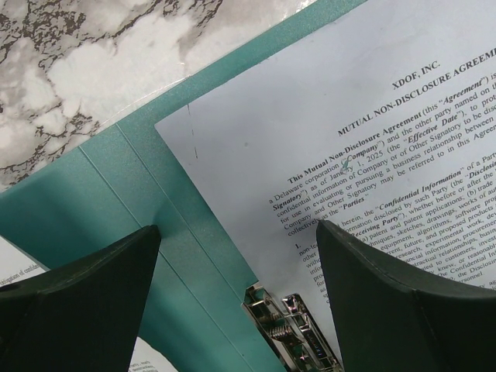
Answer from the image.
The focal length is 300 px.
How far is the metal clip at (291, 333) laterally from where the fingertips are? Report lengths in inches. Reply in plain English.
To line the gripper up with the metal clip at (291, 333), it needs to move 1.2 in to the right.
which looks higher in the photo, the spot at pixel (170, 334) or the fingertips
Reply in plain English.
In the photo, the fingertips appear higher than the spot at pixel (170, 334).
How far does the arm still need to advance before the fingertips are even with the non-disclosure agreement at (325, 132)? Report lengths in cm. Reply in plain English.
The non-disclosure agreement at (325, 132) lies ahead of the gripper tips, along the gripper axis, by 2.1 cm.
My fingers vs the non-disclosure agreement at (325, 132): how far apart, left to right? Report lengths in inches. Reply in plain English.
I need to move sideways to line up with the non-disclosure agreement at (325, 132), and the move is 1.5 in to the right.
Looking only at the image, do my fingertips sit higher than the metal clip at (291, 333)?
Yes.
